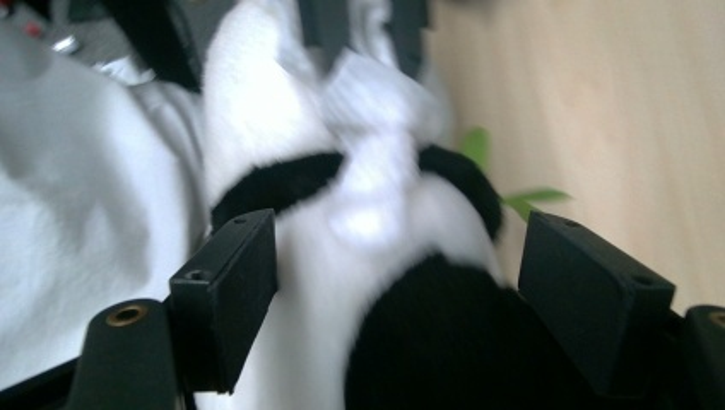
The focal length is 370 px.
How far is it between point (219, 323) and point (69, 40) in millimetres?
1487

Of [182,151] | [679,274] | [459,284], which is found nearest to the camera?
[459,284]

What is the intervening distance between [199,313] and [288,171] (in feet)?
0.24

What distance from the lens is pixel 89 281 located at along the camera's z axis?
278 mm

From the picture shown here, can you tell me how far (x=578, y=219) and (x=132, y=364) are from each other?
243 millimetres

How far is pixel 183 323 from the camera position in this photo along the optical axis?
0.208ft

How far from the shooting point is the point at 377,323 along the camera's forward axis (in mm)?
89

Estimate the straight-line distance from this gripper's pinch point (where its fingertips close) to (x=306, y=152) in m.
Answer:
0.04

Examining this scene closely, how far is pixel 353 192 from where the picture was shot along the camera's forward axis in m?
0.10

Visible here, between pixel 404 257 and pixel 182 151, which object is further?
pixel 182 151

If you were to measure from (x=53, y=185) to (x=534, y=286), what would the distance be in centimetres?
32.6

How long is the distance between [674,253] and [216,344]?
26.1 centimetres

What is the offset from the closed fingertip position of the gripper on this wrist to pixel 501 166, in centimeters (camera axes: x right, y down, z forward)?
(8.2, -3.2, 12.9)

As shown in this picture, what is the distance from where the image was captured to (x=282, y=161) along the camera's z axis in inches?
5.15

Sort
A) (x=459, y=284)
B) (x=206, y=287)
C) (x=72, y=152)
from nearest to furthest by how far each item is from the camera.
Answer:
1. (x=206, y=287)
2. (x=459, y=284)
3. (x=72, y=152)

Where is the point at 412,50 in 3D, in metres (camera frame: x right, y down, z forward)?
(0.014, -0.044, 0.105)

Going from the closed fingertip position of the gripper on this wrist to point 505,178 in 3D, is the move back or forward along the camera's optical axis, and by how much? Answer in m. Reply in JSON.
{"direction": "forward", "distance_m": 0.126}

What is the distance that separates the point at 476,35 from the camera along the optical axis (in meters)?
0.27

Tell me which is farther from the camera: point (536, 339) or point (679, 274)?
point (679, 274)

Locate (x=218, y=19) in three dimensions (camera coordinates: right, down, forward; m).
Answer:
(-0.436, -0.562, 1.117)

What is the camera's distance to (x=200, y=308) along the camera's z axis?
62mm

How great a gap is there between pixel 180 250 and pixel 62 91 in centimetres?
15.6

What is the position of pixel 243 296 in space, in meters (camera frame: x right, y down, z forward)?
(-0.023, 0.018, 0.072)

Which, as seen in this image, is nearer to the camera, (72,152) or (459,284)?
(459,284)

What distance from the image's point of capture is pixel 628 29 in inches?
10.11

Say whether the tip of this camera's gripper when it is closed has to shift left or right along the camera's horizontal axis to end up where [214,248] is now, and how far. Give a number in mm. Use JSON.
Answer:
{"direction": "left", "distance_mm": 38}

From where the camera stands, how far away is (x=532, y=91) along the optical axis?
0.827 ft
